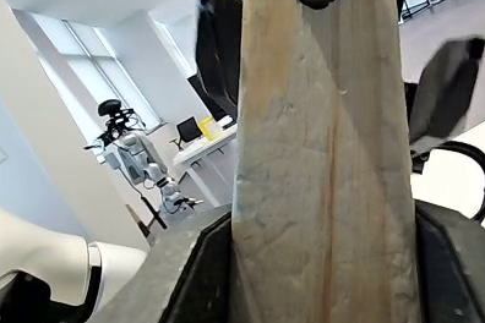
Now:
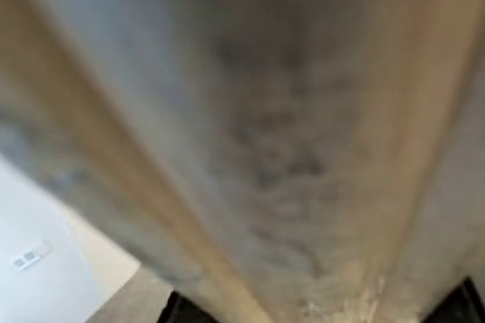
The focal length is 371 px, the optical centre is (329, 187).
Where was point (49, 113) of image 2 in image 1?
out of view
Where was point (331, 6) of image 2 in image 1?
out of view
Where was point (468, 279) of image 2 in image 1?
on the gripper
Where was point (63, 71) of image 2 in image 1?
out of view
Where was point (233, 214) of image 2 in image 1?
out of view
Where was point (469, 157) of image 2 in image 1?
out of view
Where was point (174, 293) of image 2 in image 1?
on the gripper
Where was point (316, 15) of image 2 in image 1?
out of view
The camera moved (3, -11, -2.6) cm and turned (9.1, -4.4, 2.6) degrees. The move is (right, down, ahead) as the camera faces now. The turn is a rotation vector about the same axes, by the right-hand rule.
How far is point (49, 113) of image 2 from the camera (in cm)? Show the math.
Match in image 1: out of view, so can't triangulate
Estimated depth ≈ 3.4 cm
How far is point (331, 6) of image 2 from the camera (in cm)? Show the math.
Match in image 1: out of view, so can't triangulate
Estimated depth ≈ 2.9 cm
